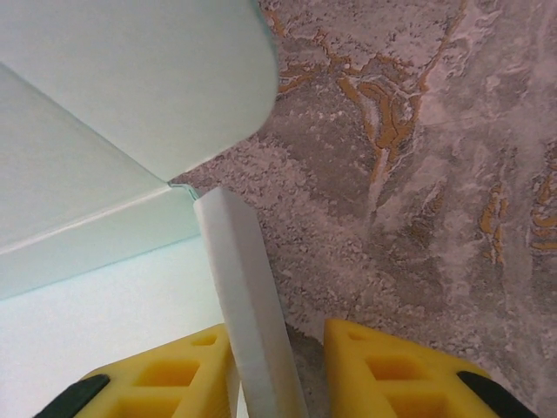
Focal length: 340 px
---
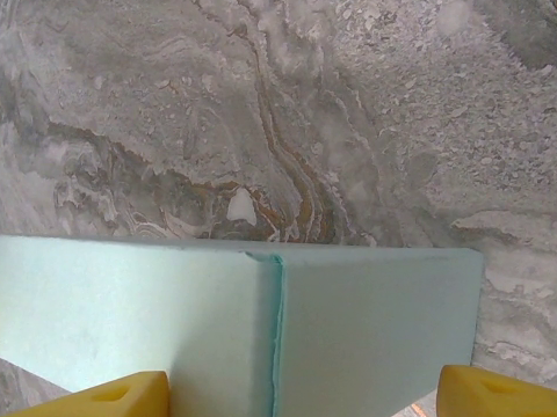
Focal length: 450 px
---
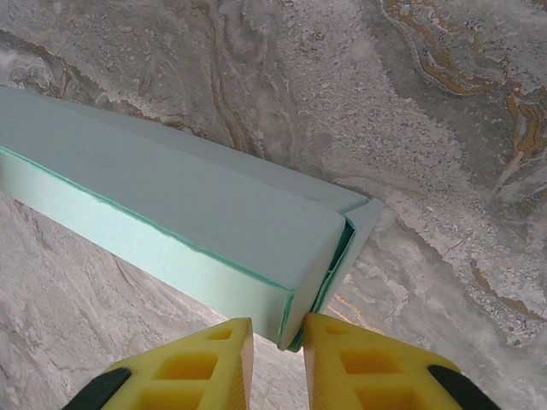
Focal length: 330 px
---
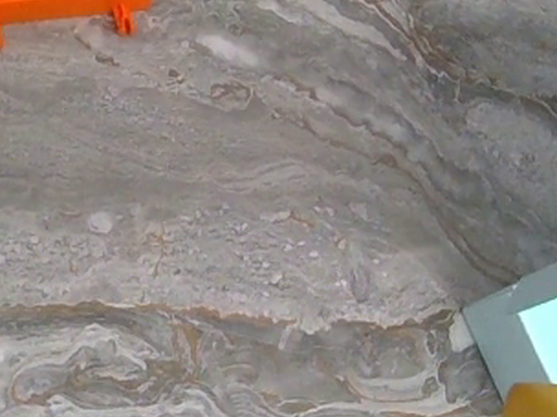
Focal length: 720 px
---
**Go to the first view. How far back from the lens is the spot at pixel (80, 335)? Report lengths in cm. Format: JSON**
{"result_cm": 12.8}

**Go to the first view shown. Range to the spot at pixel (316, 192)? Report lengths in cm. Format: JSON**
{"result_cm": 10.7}

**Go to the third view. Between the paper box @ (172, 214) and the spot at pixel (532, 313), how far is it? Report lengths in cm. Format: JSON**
{"result_cm": 17.0}

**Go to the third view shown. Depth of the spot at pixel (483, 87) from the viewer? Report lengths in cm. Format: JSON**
{"result_cm": 16.4}

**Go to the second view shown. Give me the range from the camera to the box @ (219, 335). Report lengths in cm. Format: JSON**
{"result_cm": 8.6}

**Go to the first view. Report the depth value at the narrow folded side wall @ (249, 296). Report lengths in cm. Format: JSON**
{"result_cm": 7.4}

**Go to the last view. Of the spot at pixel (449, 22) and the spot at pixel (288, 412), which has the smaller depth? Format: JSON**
{"result": "spot at pixel (288, 412)"}

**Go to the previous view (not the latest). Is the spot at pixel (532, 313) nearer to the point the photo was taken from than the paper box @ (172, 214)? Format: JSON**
{"result": false}

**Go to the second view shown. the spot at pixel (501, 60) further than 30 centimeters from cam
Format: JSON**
{"result": false}

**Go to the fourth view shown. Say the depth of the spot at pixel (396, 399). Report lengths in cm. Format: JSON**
{"result_cm": 33.4}

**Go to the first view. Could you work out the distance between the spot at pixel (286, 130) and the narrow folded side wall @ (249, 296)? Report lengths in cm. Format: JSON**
{"result_cm": 6.0}

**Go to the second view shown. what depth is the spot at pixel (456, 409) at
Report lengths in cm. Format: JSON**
{"result_cm": 8.3}

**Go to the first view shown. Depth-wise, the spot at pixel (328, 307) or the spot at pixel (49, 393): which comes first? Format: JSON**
{"result": "spot at pixel (328, 307)"}

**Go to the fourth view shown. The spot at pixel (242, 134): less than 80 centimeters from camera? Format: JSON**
{"result": true}

